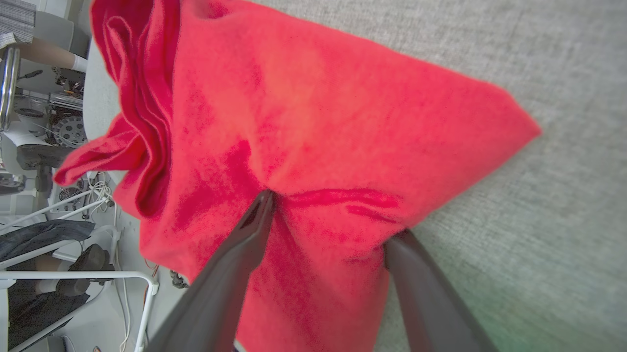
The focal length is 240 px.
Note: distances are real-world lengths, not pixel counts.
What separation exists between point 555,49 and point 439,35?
29 millimetres

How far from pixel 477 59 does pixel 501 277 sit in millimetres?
61

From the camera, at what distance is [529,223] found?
0.196 feet

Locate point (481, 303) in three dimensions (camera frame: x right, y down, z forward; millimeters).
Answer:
(50, 38, 68)

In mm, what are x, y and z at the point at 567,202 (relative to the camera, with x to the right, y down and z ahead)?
(62, 7, 55)

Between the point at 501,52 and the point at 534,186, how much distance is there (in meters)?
0.04

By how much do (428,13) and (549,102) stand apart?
4.2 cm

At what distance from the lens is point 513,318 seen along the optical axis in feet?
0.21

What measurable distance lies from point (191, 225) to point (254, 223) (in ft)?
0.24

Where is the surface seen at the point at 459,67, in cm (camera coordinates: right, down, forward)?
(4.3, -3.1, 6.8)

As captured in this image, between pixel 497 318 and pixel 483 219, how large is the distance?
29 mm

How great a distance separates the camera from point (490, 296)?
6.7 centimetres

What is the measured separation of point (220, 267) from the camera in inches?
2.70

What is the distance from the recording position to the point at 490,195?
0.214 ft

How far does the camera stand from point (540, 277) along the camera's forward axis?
59 millimetres

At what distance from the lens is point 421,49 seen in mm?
74

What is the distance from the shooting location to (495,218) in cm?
6.5

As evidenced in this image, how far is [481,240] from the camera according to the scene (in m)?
0.07
